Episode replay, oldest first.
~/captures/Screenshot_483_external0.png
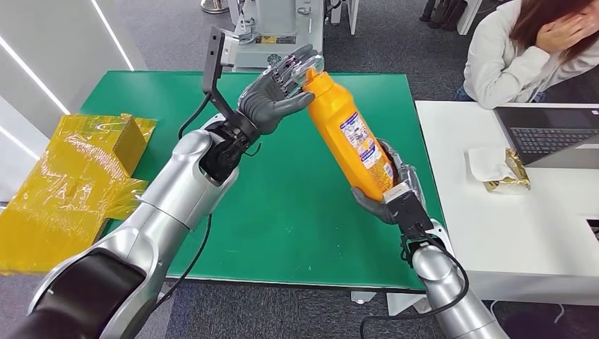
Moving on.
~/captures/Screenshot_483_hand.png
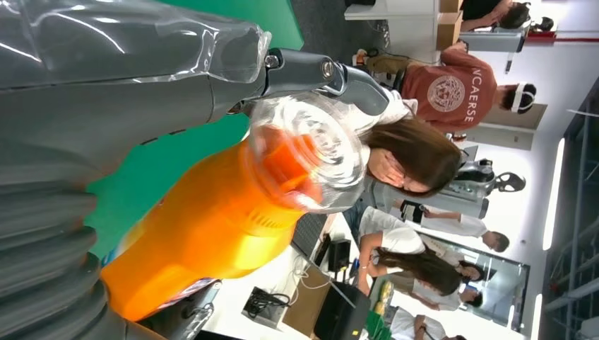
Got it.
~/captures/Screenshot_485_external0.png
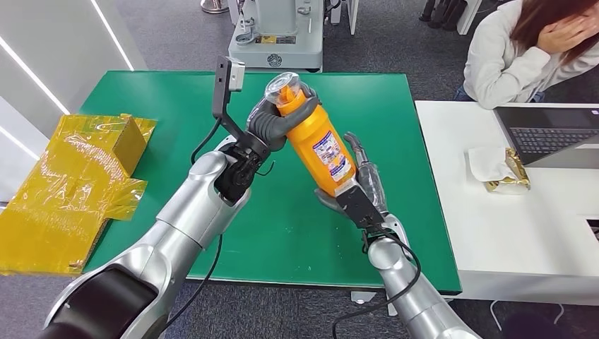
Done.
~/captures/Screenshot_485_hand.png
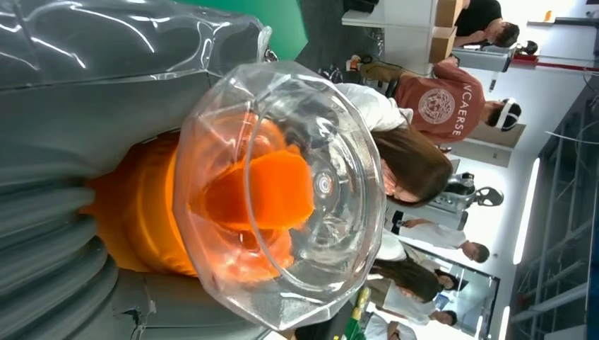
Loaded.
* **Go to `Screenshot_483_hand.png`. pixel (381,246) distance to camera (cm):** 185
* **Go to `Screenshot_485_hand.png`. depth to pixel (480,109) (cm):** 206
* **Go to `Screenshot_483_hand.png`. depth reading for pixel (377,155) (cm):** 100
